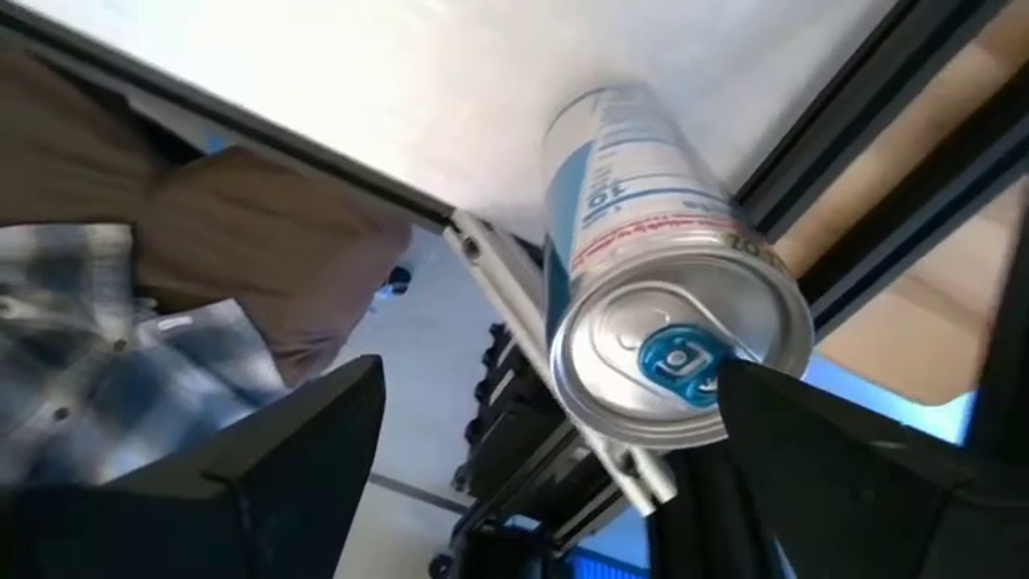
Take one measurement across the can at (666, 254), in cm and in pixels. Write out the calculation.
Physical size ≈ 5.4 cm
Edges: (548, 345), (732, 204)
Size in the image = √((732 − 548)² + (345 − 204)²) = 232 px
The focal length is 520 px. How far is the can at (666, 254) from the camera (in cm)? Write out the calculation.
Depth = focal length × physical size / size in the image = 520 × 5.4 / 232 = 12.1 cm
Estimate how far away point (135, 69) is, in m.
0.226
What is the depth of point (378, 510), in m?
1.743
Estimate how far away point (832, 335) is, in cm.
25.6
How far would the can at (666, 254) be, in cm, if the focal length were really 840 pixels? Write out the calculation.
Depth = focal length × physical size / size in the image = 840 × 5.4 / 232 = 19.6 cm
